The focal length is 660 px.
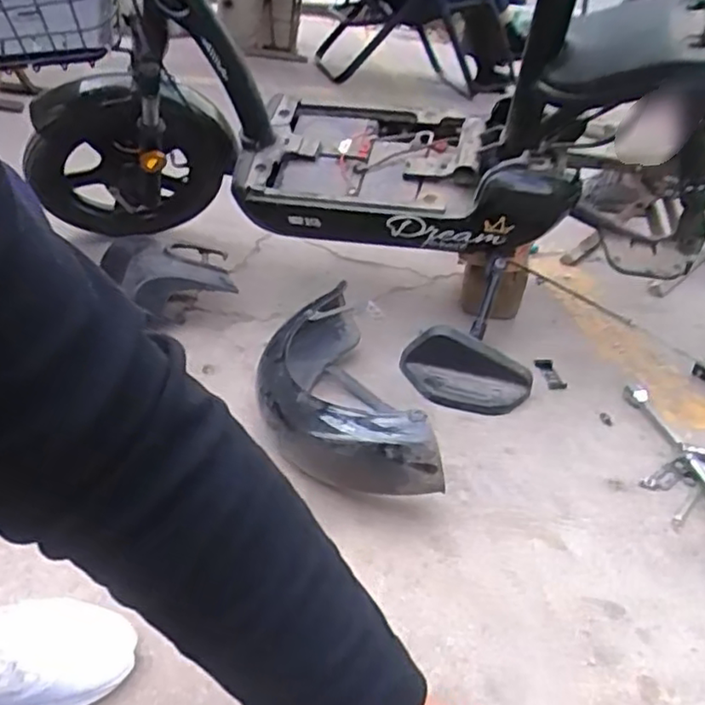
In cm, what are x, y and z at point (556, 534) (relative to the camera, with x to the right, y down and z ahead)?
(24.2, 21.6, 78.2)

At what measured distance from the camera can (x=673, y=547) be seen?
0.782 meters

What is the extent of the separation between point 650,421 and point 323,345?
51.4 cm

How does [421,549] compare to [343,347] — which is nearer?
[421,549]

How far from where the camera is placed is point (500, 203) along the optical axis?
3.297ft

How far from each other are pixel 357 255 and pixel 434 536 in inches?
27.54

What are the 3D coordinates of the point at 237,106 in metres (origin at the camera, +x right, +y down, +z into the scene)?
(-0.176, -0.378, 1.014)

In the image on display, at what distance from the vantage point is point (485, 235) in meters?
1.042

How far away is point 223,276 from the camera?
3.501ft

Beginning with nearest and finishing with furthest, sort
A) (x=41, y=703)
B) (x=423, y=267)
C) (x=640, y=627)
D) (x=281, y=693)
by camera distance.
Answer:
(x=281, y=693) < (x=41, y=703) < (x=640, y=627) < (x=423, y=267)

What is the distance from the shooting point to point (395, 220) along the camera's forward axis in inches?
41.01

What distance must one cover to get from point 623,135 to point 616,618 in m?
0.704

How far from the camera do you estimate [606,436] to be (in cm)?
96.0

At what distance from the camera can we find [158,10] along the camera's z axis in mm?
854

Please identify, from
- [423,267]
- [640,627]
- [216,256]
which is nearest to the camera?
[640,627]

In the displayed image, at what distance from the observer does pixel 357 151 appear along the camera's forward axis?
43.57 inches

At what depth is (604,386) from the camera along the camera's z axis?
106.6cm

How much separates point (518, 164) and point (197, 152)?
551 mm

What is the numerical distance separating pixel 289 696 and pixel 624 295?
1.310 m

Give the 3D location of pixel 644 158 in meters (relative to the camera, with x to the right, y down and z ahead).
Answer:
(0.473, -0.313, 1.063)

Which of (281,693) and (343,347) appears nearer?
(281,693)

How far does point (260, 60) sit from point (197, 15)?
1.914 m

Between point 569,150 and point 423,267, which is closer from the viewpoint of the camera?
point 569,150
